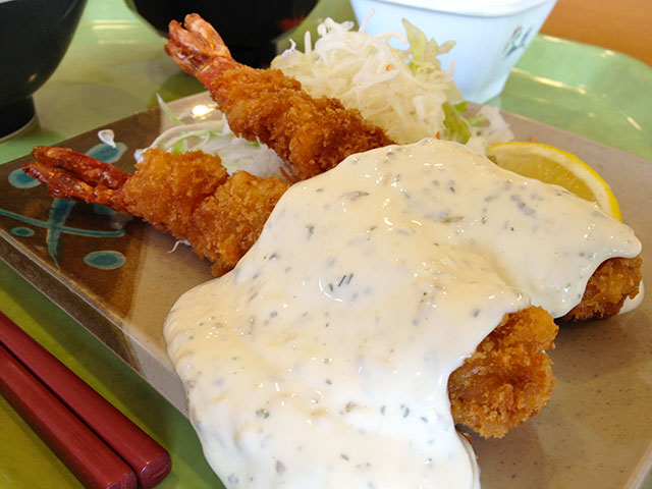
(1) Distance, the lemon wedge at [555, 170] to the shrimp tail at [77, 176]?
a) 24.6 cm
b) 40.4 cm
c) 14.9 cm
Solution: c)
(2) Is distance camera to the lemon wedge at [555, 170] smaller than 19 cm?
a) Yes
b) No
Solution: b)
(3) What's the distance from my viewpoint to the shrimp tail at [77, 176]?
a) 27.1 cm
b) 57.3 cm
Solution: a)
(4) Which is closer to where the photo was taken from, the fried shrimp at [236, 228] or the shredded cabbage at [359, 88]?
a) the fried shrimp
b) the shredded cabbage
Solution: a)
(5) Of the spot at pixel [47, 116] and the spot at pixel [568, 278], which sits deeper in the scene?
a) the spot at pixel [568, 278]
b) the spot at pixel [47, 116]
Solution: b)
